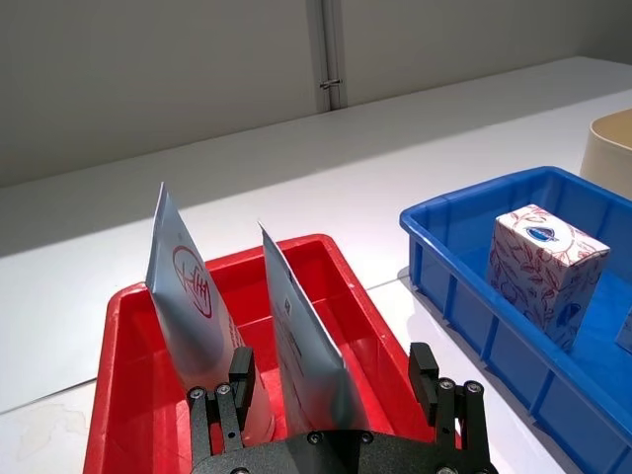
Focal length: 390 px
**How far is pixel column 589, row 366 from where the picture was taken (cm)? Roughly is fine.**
Close to 29 cm.

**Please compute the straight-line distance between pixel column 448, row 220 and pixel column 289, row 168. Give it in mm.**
Close to 284 mm.

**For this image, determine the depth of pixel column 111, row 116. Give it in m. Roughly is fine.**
It's 0.65 m away.

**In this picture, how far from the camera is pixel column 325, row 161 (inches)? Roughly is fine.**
23 in or so.

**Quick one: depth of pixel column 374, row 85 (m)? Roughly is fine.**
Depth: 0.77 m.

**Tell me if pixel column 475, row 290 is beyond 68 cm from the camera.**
No

